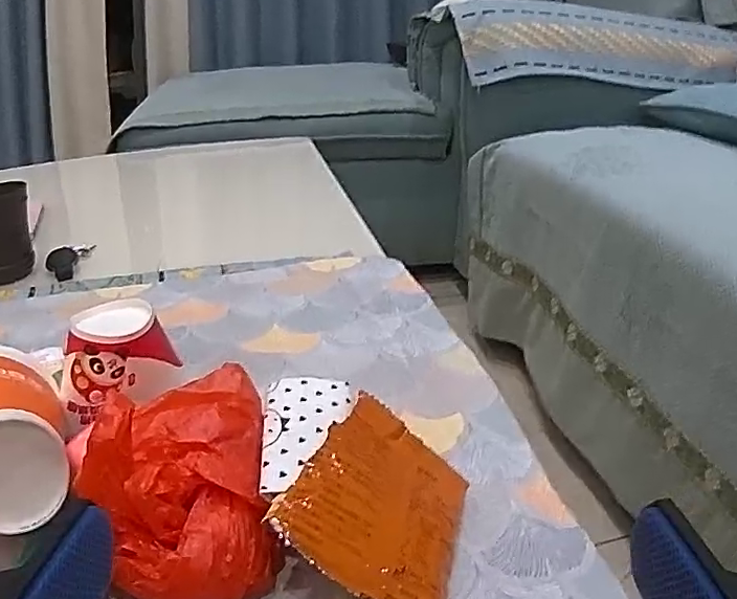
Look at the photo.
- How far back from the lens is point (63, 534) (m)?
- That's 0.094 m.
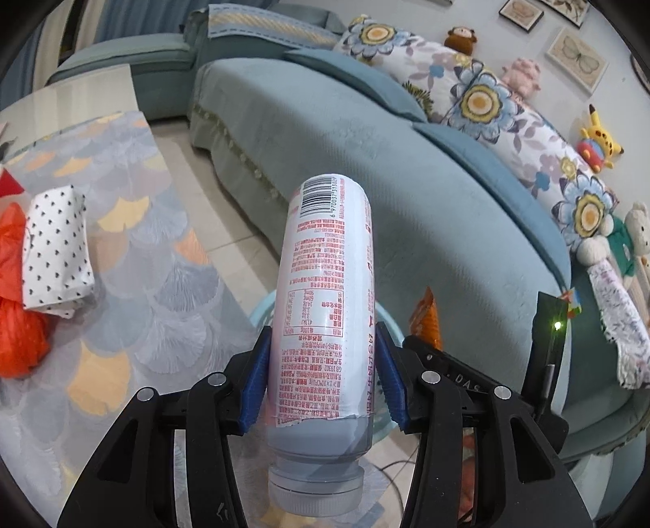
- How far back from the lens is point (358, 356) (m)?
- That's 0.092 m.
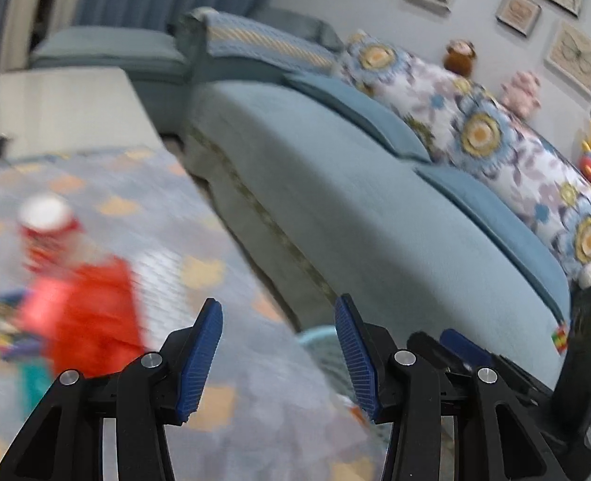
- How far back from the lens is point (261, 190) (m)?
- That's 0.778 m.
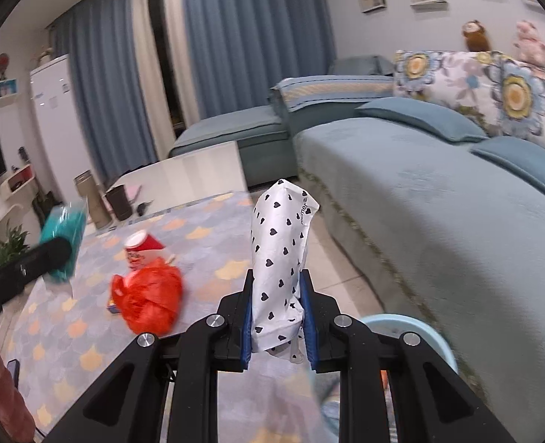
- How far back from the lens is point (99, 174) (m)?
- That's 1.849 m.
